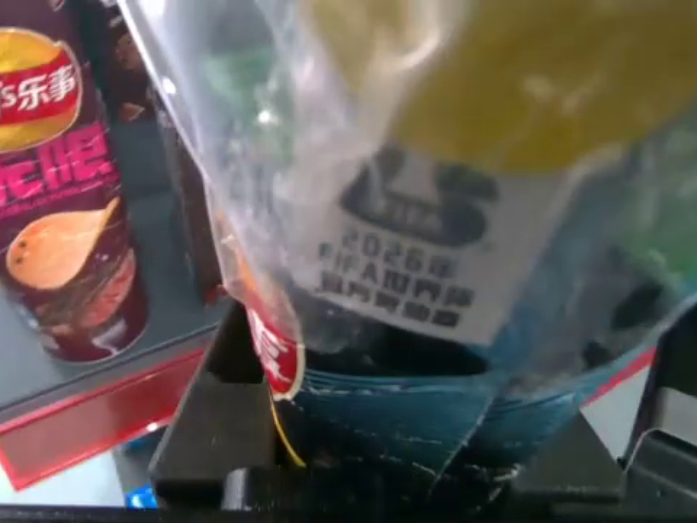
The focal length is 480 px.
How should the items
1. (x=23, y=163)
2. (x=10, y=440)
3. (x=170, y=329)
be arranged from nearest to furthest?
1. (x=23, y=163)
2. (x=10, y=440)
3. (x=170, y=329)

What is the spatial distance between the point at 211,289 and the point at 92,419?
0.296ft

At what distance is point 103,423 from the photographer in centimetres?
24.0

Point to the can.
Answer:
[479, 276]

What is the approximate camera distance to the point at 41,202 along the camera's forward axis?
0.176 metres

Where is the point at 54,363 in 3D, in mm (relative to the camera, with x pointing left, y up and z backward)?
(159, -55, -245)

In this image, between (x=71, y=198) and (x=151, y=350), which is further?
(x=151, y=350)

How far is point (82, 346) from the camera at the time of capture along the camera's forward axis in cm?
22.8

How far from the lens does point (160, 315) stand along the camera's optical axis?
0.281m

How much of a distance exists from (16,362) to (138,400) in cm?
6.9

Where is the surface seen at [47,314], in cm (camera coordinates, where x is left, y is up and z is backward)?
(13.5, -2.4, -20.4)

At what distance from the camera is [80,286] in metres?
0.206

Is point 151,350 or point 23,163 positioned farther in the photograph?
point 151,350

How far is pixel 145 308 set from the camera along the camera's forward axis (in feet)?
0.855

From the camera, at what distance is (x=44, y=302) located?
0.656 feet

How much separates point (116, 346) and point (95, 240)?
2.80 inches

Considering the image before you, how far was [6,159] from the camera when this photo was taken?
16.0cm

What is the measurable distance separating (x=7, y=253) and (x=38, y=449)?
0.365ft
